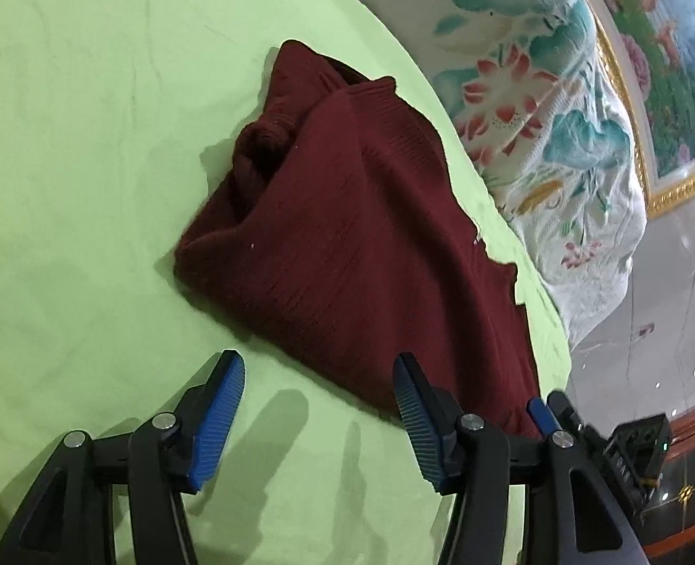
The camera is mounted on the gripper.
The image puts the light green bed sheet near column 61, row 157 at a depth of 3.0 inches.
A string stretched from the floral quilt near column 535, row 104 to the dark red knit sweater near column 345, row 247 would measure 19.5 inches.
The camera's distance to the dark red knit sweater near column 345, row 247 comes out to 6.0 inches.
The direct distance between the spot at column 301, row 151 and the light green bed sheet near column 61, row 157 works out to 4.1 inches.
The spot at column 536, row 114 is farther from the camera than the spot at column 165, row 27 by 12.2 inches.
